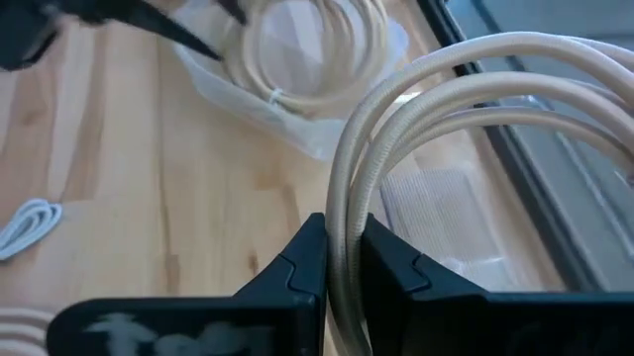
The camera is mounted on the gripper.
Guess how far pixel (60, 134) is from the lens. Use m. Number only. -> 0.312
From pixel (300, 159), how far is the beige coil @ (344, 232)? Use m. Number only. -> 0.236
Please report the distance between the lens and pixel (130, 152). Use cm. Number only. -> 31.1
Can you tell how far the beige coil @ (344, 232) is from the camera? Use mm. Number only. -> 94
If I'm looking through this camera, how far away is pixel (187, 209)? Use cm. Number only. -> 29.2
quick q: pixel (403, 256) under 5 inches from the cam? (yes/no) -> yes
